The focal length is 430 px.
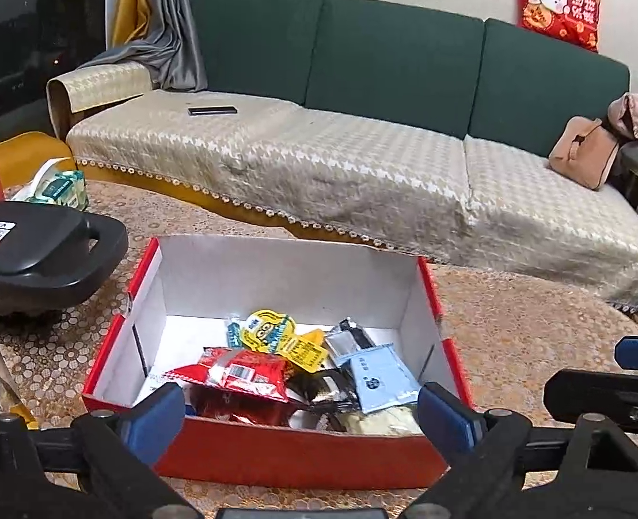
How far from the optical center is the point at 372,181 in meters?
1.06

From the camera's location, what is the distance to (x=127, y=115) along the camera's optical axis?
1316 millimetres

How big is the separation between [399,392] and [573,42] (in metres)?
1.61

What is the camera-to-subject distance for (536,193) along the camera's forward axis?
110.2cm

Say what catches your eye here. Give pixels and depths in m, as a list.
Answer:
- tissue pack (59, 187): 0.573 m
- sofa (364, 161): 1.087 m
- red cardboard box (307, 458): 0.276 m
- yellow packet (275, 334): 0.431 m
- pale blue packet (379, 375): 0.376 m
- black lidded pan (19, 254): 0.375 m

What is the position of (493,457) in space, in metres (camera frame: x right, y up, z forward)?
(0.036, -0.039, 0.076)

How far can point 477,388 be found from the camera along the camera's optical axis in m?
0.43

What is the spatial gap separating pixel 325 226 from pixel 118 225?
0.74 m

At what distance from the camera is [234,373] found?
0.33 metres

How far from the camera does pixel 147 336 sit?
38.8cm

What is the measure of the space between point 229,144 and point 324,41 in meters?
0.68

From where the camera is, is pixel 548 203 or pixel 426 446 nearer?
pixel 426 446

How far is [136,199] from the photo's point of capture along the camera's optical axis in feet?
2.31

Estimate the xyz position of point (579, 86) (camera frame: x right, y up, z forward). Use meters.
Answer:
(0.973, 0.655, 1.304)

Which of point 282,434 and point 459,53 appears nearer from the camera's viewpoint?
point 282,434

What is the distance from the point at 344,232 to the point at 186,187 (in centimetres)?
48.0

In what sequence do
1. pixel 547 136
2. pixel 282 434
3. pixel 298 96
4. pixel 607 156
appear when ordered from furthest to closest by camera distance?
1. pixel 298 96
2. pixel 547 136
3. pixel 607 156
4. pixel 282 434

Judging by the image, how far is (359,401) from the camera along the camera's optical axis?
1.165 feet
